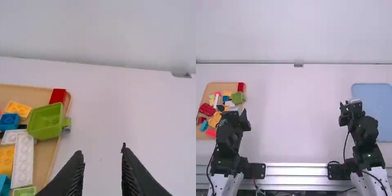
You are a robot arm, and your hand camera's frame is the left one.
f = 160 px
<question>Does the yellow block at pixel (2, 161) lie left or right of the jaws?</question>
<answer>It's left for the yellow block at pixel (2, 161).</answer>
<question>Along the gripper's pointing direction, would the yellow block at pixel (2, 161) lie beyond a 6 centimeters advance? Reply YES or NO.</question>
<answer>YES</answer>
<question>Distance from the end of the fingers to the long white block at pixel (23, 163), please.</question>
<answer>Around 23.5 centimeters, I'd say.</answer>
